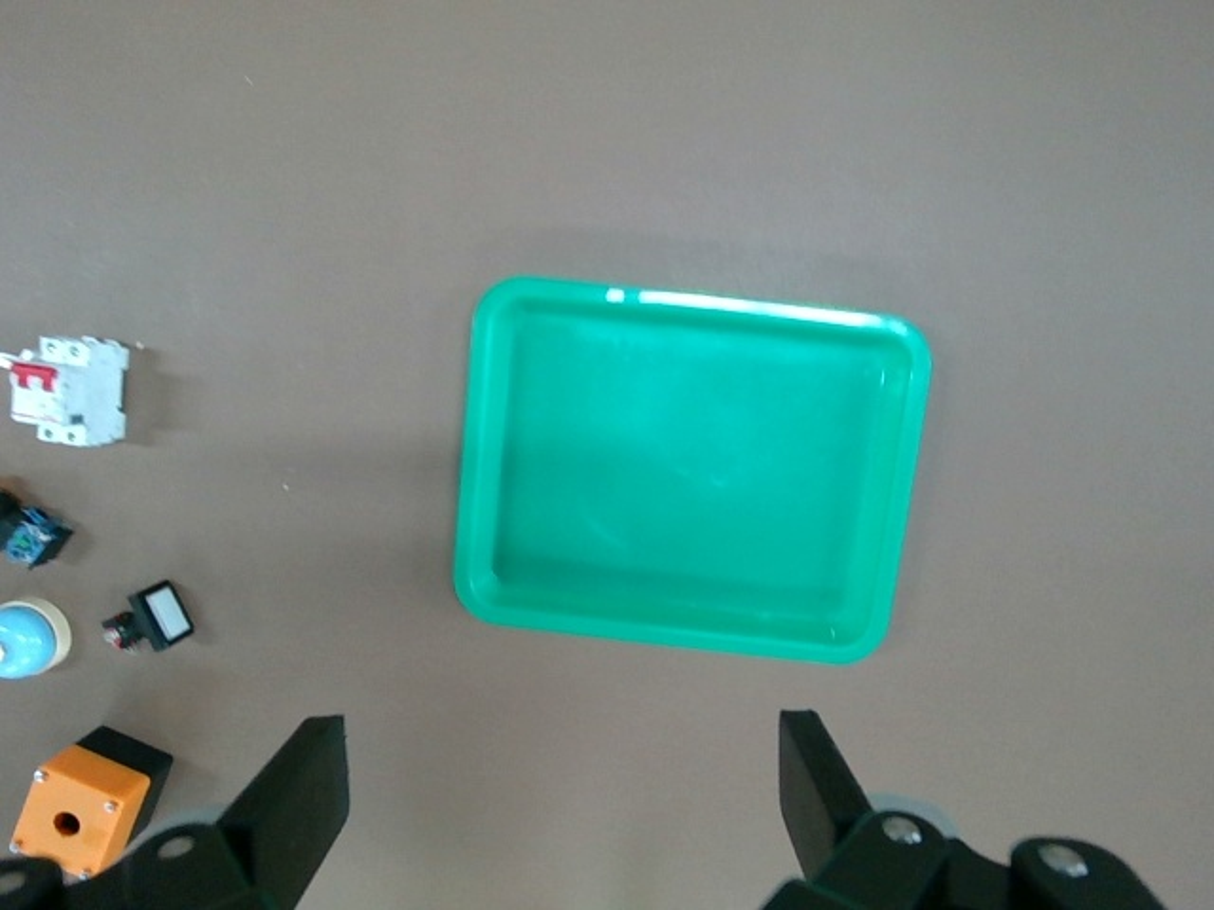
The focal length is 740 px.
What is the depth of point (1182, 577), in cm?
56.0
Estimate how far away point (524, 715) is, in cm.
60.3
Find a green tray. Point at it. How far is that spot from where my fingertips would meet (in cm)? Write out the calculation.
Where the fingertips would meet: at (562, 725), depth ≈ 16.4 cm
Green tray: at (689, 463), depth ≈ 56.7 cm
Forward = object depth - fingertip depth = 56.7 - 16.4 = 40.3 cm
Right of the fingertips ≈ 7.1 cm
Down from the fingertips ≈ -5.6 cm
Distance = √(forward² + right² + down²) = √(40.3² + 7.1² + (-5.6)²) = 41.3 cm
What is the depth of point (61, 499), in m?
0.60
